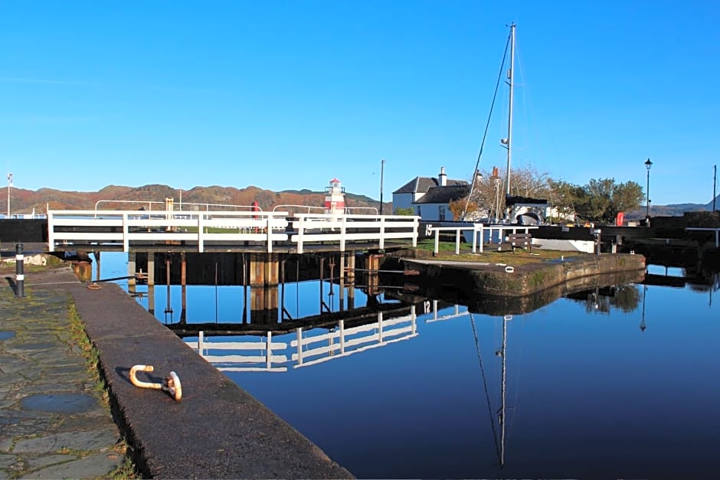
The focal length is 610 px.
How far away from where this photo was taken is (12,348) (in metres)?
6.97

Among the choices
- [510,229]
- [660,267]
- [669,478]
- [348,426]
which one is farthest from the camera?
[660,267]

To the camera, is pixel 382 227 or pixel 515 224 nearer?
pixel 382 227

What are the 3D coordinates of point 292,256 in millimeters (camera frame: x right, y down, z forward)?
(-2526, 628, 22828)

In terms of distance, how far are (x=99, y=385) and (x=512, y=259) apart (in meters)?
18.6

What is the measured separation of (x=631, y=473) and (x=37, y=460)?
5.25 m

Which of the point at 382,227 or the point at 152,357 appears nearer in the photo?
the point at 152,357

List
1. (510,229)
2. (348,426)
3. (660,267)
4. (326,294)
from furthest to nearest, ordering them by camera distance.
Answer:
(660,267) → (510,229) → (326,294) → (348,426)

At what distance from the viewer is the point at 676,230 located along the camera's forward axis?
35625mm

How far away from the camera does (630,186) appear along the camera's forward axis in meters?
63.1

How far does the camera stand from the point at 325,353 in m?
11.6

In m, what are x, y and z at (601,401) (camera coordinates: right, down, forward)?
(3.32, 2.22, 8.41)

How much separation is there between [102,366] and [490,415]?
15.3 ft

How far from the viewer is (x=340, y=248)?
19.0m

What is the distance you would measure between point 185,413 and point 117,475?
1105 millimetres

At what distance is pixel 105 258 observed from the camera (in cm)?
3256

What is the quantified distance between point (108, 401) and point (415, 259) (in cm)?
1685

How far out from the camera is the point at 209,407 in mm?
5215

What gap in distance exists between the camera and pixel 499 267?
19.0 meters

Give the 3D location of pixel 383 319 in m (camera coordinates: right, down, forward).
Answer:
(0.60, 2.04, 15.70)

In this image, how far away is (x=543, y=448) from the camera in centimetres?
670

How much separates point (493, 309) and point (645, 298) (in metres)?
6.63

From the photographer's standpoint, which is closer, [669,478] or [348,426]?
[669,478]
